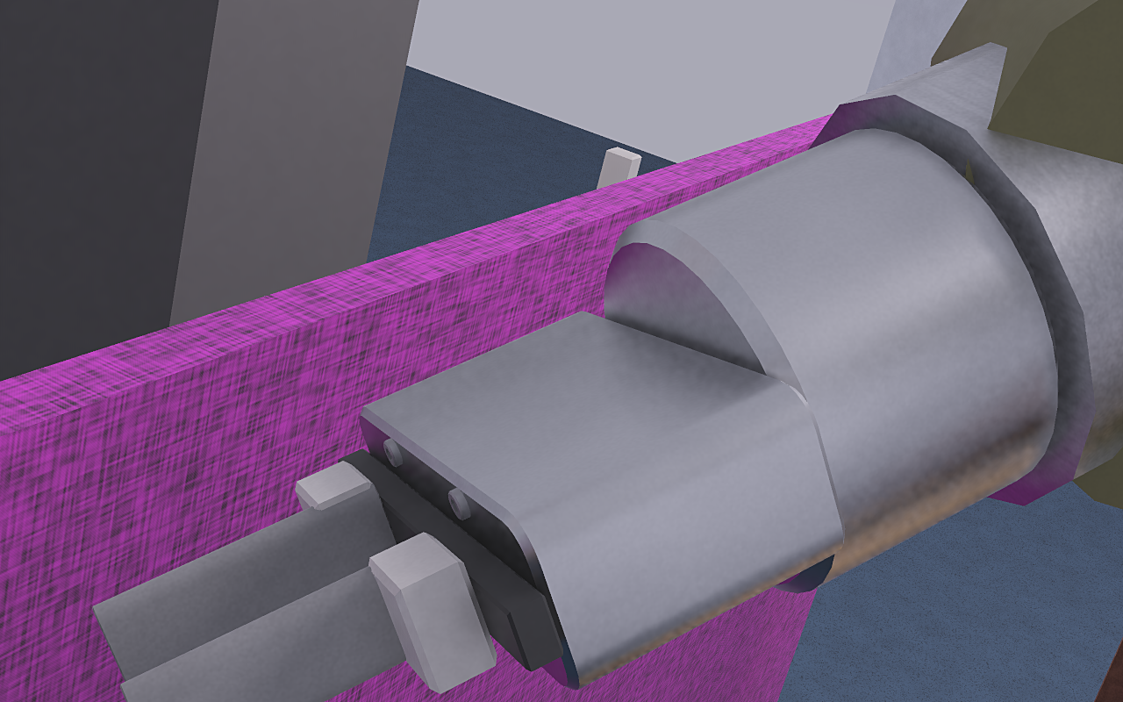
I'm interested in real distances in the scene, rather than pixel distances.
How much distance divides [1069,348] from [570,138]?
17.233 ft

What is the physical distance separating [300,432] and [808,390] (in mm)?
246

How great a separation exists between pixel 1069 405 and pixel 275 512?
265 mm

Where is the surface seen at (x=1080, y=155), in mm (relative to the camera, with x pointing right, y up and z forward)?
(86, 32, 247)

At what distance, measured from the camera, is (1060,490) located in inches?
135.43

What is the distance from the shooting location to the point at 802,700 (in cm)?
236.4

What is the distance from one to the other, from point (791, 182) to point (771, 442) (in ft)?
0.179

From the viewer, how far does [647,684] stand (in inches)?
38.63

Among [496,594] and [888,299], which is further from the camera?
[888,299]

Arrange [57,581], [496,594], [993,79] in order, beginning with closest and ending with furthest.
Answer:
1. [496,594]
2. [993,79]
3. [57,581]

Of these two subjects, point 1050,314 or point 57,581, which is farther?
point 57,581

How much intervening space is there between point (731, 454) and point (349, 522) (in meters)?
0.073

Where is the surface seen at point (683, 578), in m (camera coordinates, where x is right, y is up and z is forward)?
(0.018, -0.033, 0.216)

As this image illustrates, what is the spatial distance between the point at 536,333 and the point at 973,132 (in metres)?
0.089

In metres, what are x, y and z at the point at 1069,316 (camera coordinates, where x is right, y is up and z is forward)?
(0.083, 0.006, 0.244)

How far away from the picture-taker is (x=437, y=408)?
0.262 metres

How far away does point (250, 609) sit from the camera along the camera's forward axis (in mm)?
250

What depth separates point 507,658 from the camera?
0.701 meters

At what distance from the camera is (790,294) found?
0.234 m

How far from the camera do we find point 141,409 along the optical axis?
1.214 feet

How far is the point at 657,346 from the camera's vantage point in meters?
0.257

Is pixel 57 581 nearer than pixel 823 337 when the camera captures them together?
No

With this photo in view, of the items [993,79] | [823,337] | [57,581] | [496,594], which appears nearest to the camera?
[496,594]
